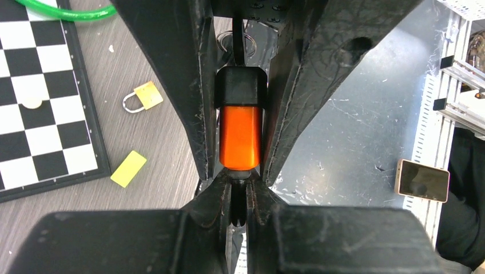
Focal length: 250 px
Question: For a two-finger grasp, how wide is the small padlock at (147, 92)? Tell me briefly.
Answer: Best guess: 3.7 cm.

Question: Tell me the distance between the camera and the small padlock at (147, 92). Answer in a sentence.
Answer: I'd say 38.3 cm.

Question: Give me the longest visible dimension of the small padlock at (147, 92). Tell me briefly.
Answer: around 5.8 cm

